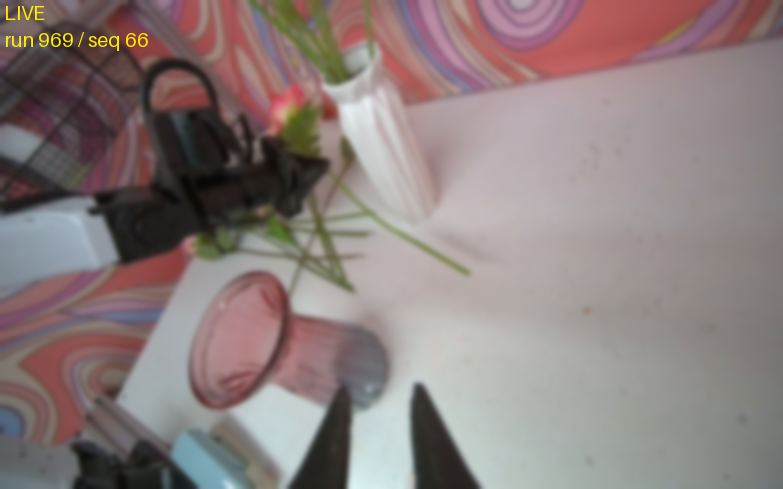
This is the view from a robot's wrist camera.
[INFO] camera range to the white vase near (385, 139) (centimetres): 32
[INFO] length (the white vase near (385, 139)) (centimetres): 24
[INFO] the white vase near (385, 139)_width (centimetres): 8
